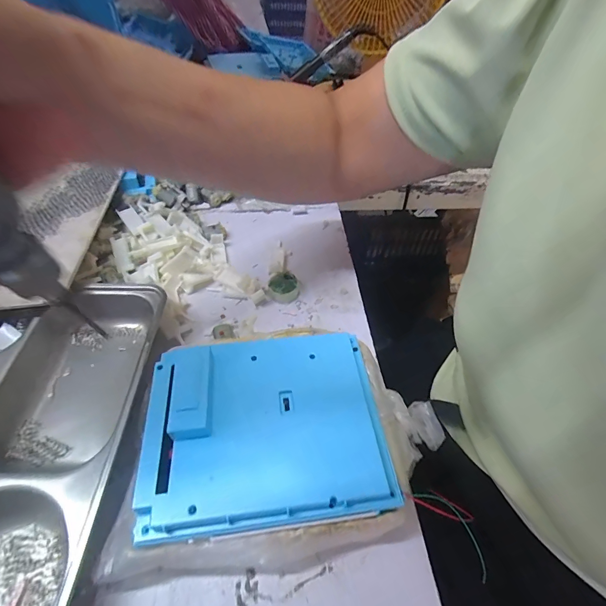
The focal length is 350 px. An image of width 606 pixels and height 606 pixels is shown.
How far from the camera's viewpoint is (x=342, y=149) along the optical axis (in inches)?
11.31

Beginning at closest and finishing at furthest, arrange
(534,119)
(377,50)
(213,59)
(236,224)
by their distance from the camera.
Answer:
(534,119) → (236,224) → (377,50) → (213,59)

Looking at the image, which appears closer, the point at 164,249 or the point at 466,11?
the point at 466,11

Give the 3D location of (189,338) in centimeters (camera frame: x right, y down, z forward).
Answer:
(-11.0, 3.4, 34.1)

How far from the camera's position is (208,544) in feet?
0.694

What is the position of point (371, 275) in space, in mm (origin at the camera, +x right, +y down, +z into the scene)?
(211, -86, 1082)

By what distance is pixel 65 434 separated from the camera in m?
0.277

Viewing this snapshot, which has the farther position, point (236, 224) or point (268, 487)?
point (236, 224)

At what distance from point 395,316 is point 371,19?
0.735 m

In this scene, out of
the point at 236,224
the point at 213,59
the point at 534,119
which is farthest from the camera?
the point at 213,59

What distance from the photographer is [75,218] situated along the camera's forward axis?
0.378 meters

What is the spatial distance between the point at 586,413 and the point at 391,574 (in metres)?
0.161

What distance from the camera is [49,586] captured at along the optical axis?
8.47 inches

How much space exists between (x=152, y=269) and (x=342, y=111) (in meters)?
0.248

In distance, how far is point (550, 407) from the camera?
193 millimetres

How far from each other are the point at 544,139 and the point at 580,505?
19.4 centimetres

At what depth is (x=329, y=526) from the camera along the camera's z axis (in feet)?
0.705

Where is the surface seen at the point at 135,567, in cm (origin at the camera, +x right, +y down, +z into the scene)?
(-9.8, 15.4, 20.5)

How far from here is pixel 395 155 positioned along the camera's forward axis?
29.3 cm

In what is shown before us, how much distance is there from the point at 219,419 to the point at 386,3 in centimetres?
67.5

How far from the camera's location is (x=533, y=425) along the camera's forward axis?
0.204 m

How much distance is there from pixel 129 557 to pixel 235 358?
132mm
